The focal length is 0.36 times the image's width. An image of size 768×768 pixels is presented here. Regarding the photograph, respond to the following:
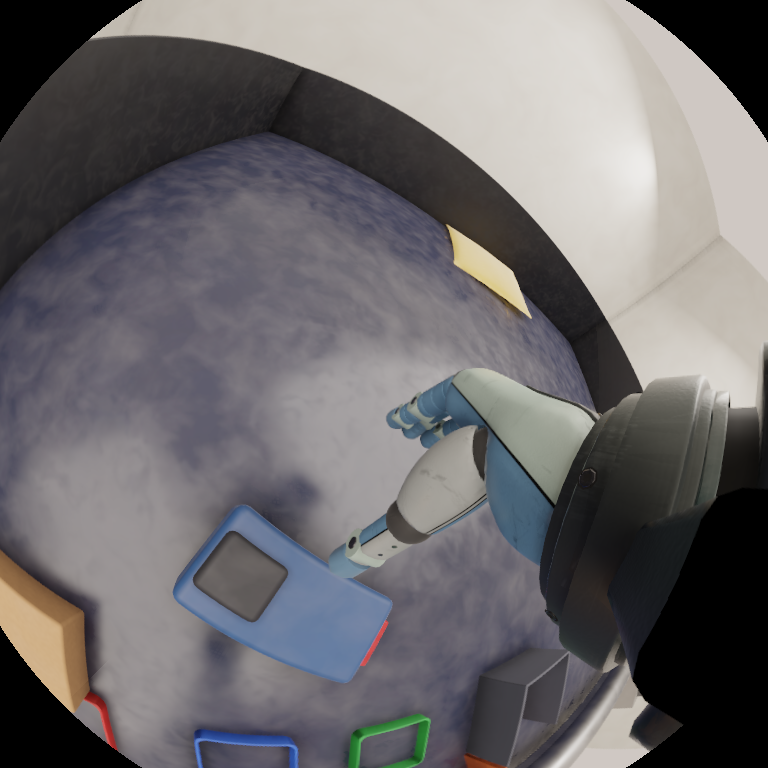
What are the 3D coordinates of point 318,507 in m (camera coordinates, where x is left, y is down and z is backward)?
(0.060, 0.112, -0.227)

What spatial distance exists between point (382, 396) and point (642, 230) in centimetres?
263.0

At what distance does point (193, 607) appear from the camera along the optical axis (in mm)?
97

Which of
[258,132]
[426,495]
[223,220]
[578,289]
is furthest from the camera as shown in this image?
[578,289]

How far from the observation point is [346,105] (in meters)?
0.538

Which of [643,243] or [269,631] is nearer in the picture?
[269,631]

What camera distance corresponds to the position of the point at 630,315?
1.860 meters

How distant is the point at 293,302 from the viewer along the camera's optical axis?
1.057 ft

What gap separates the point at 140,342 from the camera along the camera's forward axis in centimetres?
18.9

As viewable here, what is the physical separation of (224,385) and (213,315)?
0.086 m

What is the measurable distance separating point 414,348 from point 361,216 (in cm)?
37.4

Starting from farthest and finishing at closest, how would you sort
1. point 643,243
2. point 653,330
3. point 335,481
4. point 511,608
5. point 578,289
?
point 653,330
point 643,243
point 578,289
point 511,608
point 335,481

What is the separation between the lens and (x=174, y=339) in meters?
0.213

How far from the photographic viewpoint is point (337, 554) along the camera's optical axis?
103mm

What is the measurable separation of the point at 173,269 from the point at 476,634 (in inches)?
23.12

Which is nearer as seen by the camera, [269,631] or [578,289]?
[269,631]

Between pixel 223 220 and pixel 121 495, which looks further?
pixel 223 220

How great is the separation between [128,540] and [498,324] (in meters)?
0.806

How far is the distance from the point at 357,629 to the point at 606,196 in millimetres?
2467

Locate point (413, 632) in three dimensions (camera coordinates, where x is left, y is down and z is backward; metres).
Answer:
(-0.031, 0.260, -0.202)

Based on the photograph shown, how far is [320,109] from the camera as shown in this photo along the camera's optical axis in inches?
21.47

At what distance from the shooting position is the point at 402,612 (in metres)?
0.210

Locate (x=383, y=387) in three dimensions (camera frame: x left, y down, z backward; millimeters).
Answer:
(1, 4, -341)
